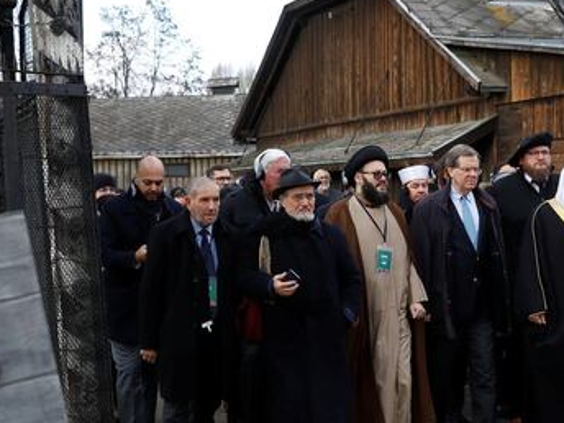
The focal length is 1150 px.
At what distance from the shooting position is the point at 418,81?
59.9 feet

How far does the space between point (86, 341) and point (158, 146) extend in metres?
35.6

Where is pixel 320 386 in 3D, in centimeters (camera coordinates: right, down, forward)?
(23, 102, 667)

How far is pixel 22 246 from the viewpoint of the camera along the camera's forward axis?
254 centimetres

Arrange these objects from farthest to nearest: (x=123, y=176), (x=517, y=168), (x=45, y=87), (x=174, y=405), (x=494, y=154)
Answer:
(x=123, y=176), (x=494, y=154), (x=517, y=168), (x=174, y=405), (x=45, y=87)

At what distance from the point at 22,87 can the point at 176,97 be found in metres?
41.2

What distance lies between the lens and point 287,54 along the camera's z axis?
2376cm

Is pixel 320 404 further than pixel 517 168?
No

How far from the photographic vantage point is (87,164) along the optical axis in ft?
19.6

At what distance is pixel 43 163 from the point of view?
5871 millimetres

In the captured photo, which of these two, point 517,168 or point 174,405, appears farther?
point 517,168

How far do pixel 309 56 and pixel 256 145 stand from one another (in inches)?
167

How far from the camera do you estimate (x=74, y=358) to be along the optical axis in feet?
19.6

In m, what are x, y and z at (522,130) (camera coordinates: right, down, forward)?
(3.27, -1.10, 15.57)

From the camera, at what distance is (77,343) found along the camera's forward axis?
600cm

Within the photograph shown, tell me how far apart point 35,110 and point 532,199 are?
12.3 ft

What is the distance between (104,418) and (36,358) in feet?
12.1

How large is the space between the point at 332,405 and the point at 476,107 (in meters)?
10.6

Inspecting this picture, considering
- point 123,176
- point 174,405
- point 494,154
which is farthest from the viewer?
point 123,176

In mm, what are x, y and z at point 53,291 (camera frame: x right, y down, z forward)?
(-1161, 405, 5871)

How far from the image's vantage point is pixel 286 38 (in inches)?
918

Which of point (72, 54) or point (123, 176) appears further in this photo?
point (123, 176)

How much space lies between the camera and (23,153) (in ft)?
18.6
